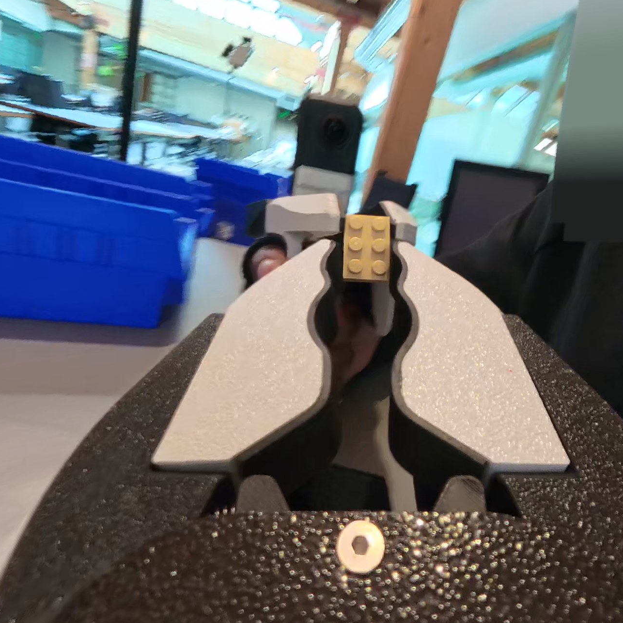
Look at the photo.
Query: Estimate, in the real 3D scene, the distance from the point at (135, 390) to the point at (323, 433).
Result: 4 cm
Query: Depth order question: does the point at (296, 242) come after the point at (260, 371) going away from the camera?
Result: yes
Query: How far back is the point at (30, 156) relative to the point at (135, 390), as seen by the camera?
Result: 36 cm
